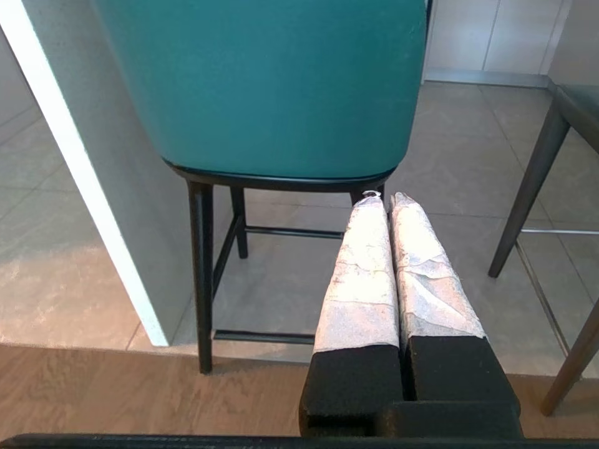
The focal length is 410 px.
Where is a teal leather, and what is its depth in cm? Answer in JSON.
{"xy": [272, 82], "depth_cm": 44.3}
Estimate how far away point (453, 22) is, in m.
2.123
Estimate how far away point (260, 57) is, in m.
0.421
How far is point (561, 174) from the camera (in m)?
1.649
